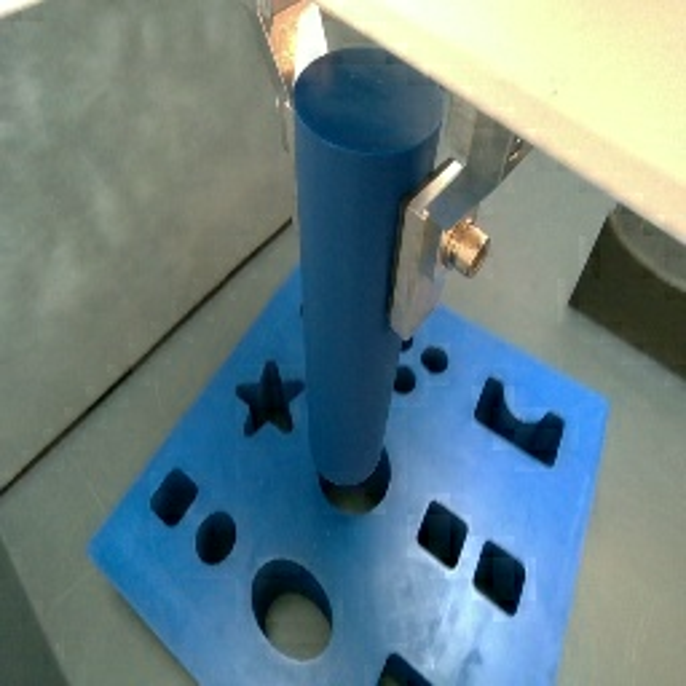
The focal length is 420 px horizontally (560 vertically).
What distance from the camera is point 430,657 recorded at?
0.201 metres

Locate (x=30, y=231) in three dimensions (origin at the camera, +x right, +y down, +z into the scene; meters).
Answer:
(-0.224, -0.063, 0.306)

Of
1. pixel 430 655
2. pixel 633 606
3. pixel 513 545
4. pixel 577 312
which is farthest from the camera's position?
pixel 577 312

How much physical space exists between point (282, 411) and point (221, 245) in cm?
14.8

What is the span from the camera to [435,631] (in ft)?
0.678

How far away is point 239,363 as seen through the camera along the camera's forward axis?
0.946 ft

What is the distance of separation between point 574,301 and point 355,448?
28.2 centimetres

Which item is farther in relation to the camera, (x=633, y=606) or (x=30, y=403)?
(x=30, y=403)

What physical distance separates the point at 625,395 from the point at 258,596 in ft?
0.982

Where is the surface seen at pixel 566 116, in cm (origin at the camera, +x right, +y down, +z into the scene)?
(3.3, -2.4, 5.9)

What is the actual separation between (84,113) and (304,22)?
0.290 metres

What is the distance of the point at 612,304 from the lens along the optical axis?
0.348m

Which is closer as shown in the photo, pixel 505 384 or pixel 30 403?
pixel 505 384

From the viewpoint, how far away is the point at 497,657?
0.200 metres

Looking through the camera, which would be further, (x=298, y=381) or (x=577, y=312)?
(x=577, y=312)

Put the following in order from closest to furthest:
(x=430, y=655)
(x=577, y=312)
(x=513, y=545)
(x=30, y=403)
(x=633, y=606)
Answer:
(x=430, y=655), (x=513, y=545), (x=633, y=606), (x=30, y=403), (x=577, y=312)

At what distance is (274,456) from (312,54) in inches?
7.04

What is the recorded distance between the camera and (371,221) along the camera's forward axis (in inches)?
4.39

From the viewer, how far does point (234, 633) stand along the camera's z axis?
0.208 m

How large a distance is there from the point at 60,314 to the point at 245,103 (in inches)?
8.59

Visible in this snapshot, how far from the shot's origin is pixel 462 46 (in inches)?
2.54

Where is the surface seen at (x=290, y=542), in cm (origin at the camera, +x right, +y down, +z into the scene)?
(-2.4, 8.1, 22.9)

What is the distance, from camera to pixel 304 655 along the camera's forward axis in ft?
0.812
